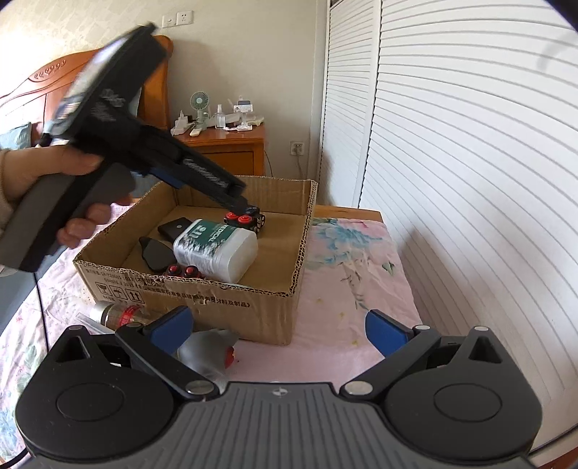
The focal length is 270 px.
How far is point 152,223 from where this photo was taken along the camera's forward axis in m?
0.399

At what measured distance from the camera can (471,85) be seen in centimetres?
27.2

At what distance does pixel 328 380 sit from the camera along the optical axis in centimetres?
22.7

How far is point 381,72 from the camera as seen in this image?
22.15 inches

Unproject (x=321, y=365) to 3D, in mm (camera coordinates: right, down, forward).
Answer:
(40, 114, 240)

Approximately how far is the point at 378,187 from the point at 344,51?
26.93 inches

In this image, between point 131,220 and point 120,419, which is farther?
point 131,220

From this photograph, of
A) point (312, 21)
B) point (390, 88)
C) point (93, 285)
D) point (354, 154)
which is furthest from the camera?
point (312, 21)

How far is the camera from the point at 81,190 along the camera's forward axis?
5.52 inches

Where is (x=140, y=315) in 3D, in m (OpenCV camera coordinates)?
(-0.136, 0.067, 0.232)

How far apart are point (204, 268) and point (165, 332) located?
0.183 m

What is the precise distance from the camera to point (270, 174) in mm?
1624

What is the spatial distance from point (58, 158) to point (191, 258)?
0.187 meters

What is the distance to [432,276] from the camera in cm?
44.2

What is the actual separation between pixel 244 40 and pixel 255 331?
1493 millimetres

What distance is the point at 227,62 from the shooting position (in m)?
1.191

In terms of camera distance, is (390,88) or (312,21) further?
(312,21)

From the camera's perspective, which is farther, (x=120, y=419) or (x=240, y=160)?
(x=240, y=160)

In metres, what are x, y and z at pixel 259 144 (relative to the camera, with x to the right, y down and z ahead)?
(-0.087, -0.455, 1.126)

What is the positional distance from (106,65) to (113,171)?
7.8 cm

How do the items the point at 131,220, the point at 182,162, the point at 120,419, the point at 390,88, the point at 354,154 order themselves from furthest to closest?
the point at 354,154
the point at 390,88
the point at 131,220
the point at 182,162
the point at 120,419

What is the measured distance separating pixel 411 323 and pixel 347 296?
84 millimetres

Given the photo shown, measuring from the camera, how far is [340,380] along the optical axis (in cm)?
22.6
